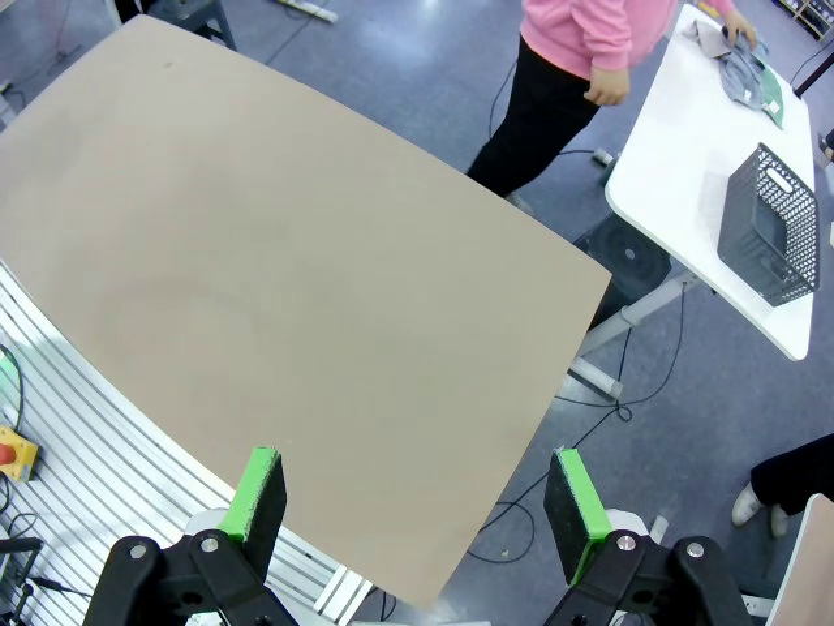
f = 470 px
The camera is 0.62 metres above the table.
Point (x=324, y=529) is 0.00 metres above the table.
